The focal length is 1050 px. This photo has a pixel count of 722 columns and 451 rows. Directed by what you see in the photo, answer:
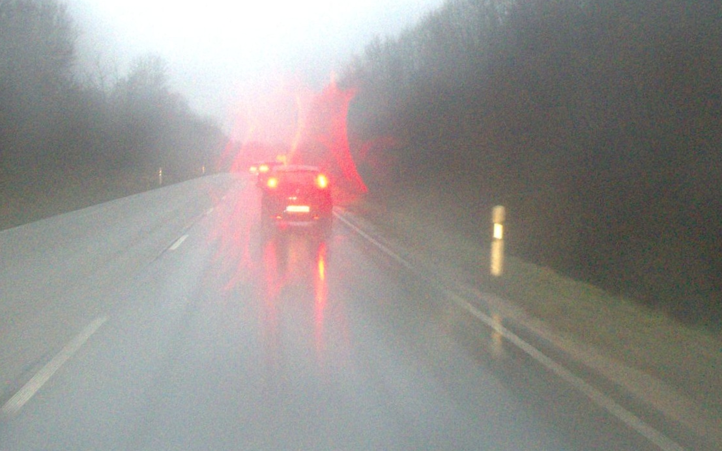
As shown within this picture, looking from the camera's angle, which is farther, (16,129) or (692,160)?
(16,129)

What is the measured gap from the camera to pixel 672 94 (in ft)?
75.9

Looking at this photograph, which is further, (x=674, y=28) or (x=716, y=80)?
(x=674, y=28)

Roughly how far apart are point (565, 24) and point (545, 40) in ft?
7.95

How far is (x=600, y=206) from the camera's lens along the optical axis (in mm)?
22193

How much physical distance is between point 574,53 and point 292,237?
10.5m

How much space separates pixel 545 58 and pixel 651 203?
11.7 metres

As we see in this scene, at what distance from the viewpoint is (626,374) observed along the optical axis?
817 cm

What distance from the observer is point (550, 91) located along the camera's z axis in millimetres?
30693

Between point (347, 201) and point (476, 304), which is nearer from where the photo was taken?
point (476, 304)

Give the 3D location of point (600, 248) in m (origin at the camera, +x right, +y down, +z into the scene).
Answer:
(5.10, 0.46, 23.00)

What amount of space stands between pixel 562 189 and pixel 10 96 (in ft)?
93.4

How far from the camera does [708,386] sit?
7.86 meters

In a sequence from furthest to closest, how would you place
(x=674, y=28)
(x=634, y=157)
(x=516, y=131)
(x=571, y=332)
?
(x=516, y=131)
(x=674, y=28)
(x=634, y=157)
(x=571, y=332)

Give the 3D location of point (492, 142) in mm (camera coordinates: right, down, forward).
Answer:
(3837, -2337, 31190)

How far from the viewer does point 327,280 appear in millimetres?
23654

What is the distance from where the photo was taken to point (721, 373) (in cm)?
798

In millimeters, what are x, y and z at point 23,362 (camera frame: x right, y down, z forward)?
(-2539, 984, 7838)

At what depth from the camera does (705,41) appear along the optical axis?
66.1 ft

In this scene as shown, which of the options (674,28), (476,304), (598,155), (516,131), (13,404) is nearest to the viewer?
(13,404)

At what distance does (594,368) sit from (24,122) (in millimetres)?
39705

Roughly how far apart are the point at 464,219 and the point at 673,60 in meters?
10.8

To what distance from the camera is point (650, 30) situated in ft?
77.0
